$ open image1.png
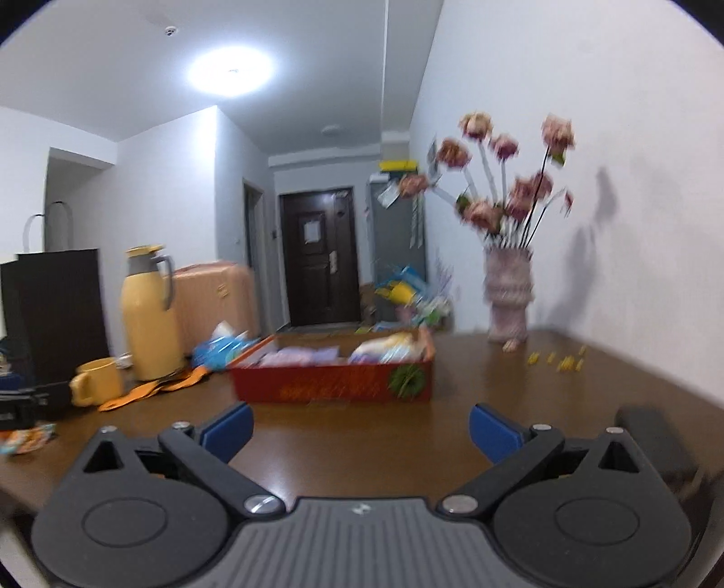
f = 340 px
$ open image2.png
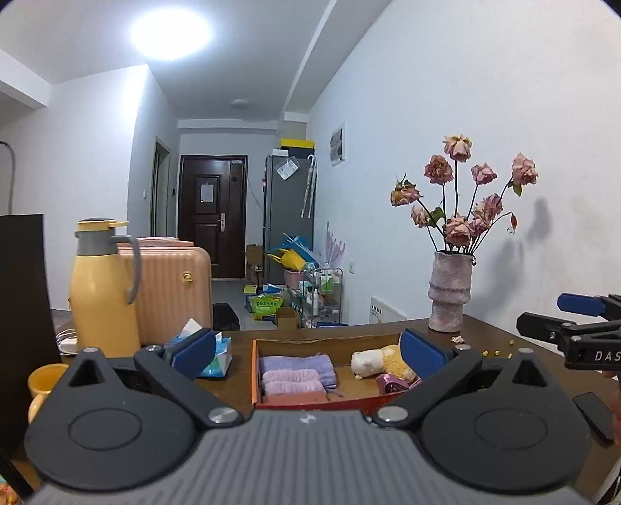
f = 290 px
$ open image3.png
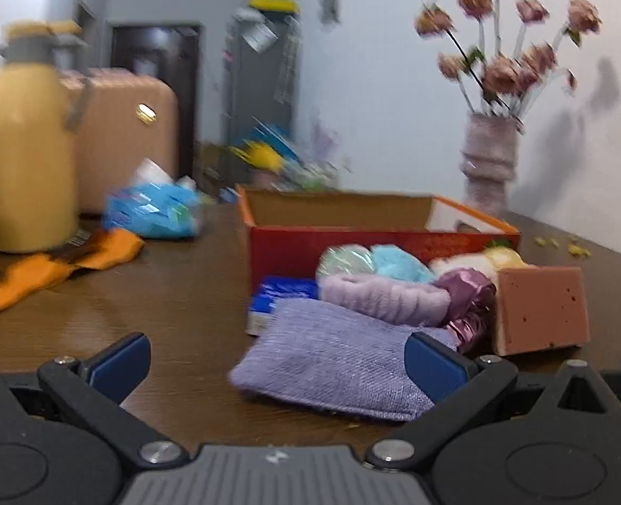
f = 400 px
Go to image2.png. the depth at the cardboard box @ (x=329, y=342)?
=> 59.2 cm
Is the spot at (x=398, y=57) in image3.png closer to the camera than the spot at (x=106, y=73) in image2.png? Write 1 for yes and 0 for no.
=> 1
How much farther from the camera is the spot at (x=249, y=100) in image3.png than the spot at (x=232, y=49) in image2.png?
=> 86.8 cm
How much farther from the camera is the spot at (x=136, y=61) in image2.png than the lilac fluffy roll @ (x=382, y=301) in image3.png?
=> 177.3 cm
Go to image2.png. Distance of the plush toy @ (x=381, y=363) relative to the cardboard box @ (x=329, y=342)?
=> 11.8 cm
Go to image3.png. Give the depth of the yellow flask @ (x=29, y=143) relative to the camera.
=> 39.6 cm
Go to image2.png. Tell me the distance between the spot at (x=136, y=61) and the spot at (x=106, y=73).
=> 40.5 cm
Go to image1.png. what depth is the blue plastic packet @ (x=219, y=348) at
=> 71.7 cm
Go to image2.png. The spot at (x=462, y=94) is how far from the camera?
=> 90.7 cm
